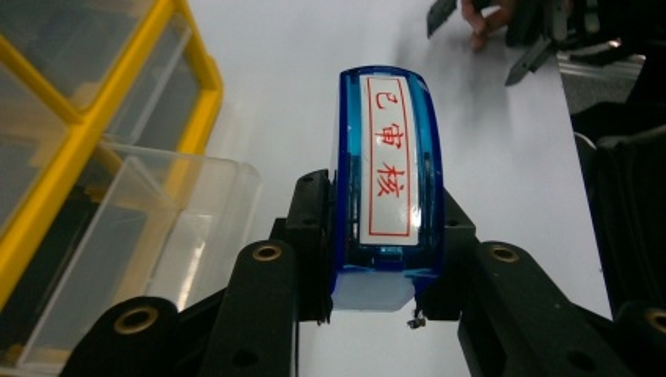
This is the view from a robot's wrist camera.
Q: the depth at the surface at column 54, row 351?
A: ~15.8 cm.
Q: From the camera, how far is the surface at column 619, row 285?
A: ~29.5 cm.
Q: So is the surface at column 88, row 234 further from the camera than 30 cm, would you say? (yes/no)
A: No.
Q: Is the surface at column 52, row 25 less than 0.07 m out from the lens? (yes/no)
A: No.
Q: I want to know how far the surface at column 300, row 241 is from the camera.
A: ~8.1 cm.
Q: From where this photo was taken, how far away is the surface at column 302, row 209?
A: ~8.9 cm.
